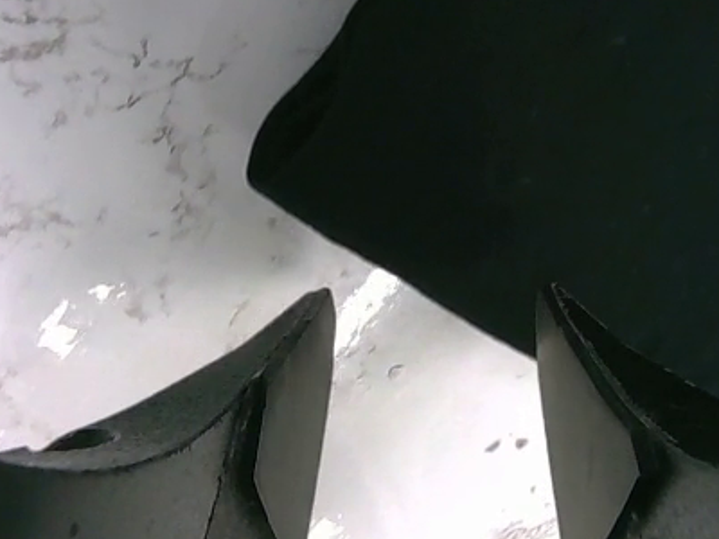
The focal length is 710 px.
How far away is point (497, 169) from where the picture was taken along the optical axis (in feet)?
0.538

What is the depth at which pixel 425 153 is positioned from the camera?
0.155 meters

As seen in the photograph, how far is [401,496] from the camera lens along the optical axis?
0.716 feet

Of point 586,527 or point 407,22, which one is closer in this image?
point 586,527

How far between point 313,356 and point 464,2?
3.01 inches

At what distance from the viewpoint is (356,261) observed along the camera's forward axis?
0.543ft

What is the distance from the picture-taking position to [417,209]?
0.162 m

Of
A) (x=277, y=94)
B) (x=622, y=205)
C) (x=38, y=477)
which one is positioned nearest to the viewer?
(x=38, y=477)

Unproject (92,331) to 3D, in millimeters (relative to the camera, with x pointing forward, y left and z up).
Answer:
(151, 54, -12)

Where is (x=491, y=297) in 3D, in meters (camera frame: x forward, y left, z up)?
(0.186, -0.035, -0.007)

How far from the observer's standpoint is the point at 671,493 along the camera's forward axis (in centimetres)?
6.2

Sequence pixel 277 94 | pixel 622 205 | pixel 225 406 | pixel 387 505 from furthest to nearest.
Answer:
pixel 387 505
pixel 622 205
pixel 277 94
pixel 225 406

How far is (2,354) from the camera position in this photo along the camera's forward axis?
0.147 m

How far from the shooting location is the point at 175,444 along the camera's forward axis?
0.243ft

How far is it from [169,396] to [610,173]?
0.423 ft

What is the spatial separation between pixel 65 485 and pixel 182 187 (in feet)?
0.321

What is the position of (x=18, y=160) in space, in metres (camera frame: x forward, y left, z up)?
(0.128, 0.059, 0.019)

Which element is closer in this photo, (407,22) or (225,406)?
(225,406)

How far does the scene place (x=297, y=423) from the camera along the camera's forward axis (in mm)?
114

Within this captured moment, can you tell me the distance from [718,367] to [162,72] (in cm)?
21.6

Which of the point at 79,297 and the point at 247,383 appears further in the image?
the point at 79,297

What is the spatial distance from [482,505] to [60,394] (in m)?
0.142

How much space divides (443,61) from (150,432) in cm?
9.7
